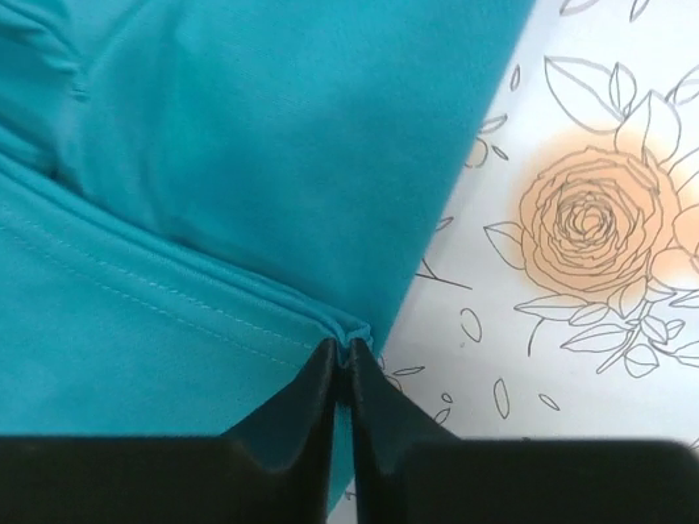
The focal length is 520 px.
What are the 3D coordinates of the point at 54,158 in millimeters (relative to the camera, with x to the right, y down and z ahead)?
(-88, -31, 154)

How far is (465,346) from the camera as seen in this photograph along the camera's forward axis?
154 millimetres

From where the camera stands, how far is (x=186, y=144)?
144mm

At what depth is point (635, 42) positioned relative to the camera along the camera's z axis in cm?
13.1

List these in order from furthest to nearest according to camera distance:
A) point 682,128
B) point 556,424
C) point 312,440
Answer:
1. point 556,424
2. point 682,128
3. point 312,440

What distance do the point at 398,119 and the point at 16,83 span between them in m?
0.113

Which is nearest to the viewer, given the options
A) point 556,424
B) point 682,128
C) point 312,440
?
point 312,440

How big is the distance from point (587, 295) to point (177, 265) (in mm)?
119

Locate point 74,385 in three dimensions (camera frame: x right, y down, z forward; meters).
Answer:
(-0.093, 0.042, 0.172)

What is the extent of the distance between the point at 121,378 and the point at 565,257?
0.143 metres

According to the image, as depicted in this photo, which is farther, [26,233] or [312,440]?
[26,233]

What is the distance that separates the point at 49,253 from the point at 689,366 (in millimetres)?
191

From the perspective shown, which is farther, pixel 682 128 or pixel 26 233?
pixel 26 233

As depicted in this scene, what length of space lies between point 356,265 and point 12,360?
0.124 m

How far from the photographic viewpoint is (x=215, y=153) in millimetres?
144

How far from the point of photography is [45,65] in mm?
143

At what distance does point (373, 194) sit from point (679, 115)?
0.080 m

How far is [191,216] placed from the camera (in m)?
0.152

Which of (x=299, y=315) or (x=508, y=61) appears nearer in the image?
(x=508, y=61)

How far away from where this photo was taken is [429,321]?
0.508 feet

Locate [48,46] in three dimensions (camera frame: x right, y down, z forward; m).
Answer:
(-0.079, -0.056, 0.137)

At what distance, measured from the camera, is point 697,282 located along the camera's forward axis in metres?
0.137

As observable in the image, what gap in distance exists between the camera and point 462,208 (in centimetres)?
14.7
